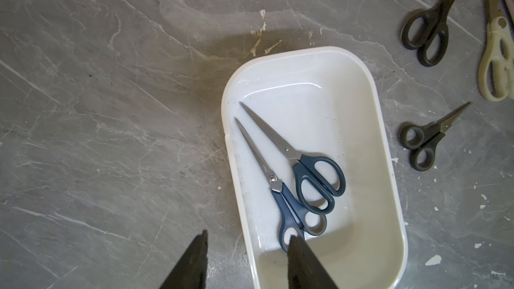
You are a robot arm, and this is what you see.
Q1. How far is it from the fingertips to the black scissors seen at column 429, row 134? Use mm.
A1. 323

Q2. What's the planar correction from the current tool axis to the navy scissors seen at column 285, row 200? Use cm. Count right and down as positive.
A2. +5.1, +9.2

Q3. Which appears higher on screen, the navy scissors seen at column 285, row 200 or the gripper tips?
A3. the navy scissors seen at column 285, row 200

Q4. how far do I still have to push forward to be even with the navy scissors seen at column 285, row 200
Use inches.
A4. 4.9

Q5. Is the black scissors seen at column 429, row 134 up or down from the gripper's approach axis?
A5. down

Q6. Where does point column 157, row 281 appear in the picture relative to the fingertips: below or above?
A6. below

